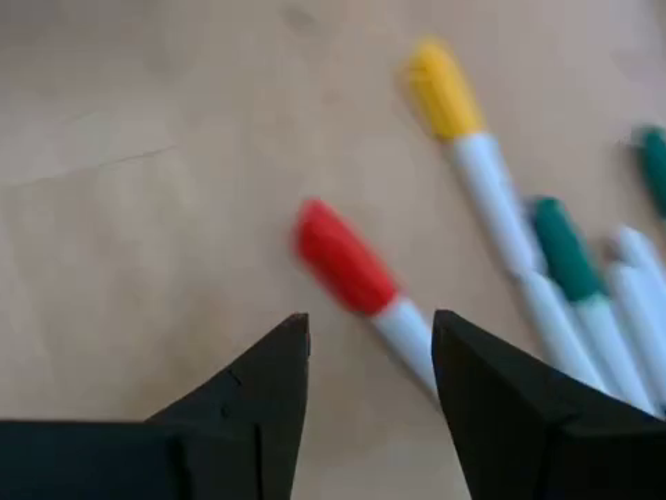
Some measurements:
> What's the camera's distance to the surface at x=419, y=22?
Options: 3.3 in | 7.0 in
7.0 in
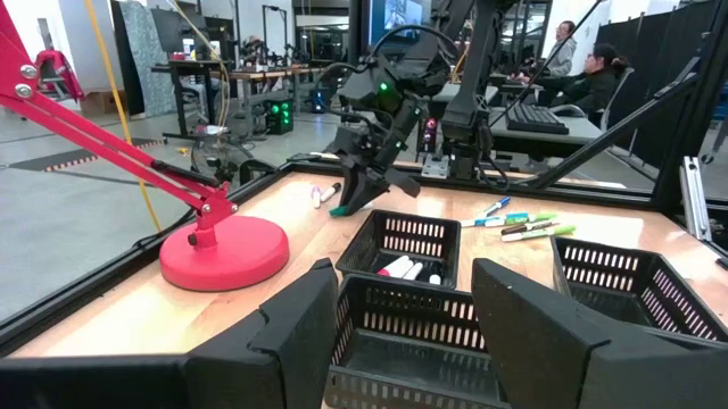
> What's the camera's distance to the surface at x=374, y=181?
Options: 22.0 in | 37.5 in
22.0 in
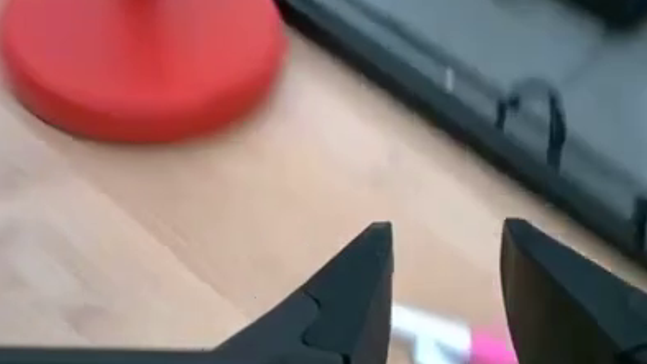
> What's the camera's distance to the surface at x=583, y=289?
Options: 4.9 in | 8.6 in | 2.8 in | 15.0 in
2.8 in
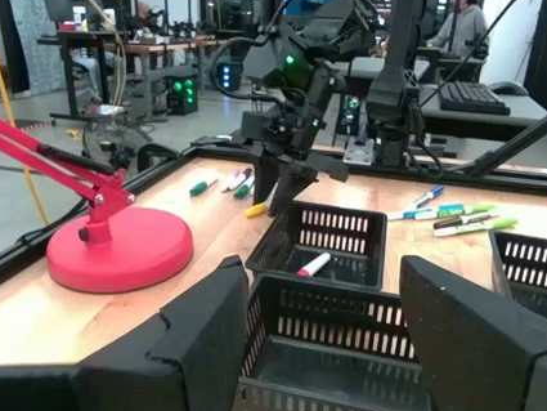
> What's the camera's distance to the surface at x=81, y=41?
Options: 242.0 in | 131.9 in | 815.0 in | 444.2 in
131.9 in
